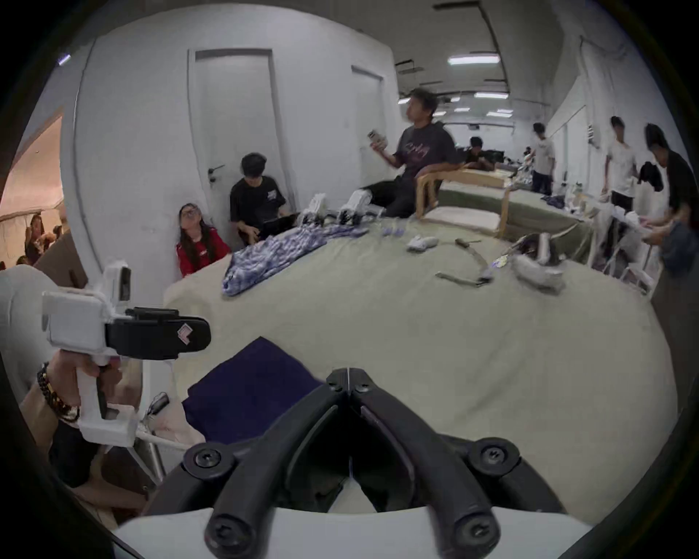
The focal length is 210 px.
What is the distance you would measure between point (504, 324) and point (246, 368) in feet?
1.847

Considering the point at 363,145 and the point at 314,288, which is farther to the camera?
the point at 363,145

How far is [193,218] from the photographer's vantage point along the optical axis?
3.932 feet

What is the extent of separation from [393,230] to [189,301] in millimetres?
923

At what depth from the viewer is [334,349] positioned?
1.310 feet

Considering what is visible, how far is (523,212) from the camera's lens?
128.6 centimetres

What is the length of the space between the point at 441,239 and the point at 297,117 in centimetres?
203.8

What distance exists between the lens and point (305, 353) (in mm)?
395

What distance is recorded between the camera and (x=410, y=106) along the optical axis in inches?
40.11

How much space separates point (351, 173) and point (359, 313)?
2526 millimetres

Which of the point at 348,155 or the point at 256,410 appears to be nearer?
the point at 256,410

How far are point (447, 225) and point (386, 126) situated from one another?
9.283 ft

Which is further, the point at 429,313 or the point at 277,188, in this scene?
the point at 277,188

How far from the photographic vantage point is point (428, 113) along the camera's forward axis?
1006 millimetres

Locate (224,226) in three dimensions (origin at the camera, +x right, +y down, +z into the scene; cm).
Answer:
(-114.8, -49.5, 164.8)

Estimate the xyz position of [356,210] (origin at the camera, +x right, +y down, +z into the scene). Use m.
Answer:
(0.036, -0.338, 0.974)

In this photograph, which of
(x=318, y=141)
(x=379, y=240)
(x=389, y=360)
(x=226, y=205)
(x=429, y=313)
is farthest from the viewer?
(x=318, y=141)

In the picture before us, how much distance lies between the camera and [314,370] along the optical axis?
1.178 feet

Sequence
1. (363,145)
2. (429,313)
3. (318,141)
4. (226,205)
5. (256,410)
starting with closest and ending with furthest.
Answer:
(256,410) < (429,313) < (226,205) < (318,141) < (363,145)

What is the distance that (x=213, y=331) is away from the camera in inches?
18.54

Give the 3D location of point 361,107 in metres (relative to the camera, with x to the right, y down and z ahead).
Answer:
(0.170, -2.493, 2.320)

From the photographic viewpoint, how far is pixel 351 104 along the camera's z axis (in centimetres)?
210.2

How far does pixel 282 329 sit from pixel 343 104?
9.250ft
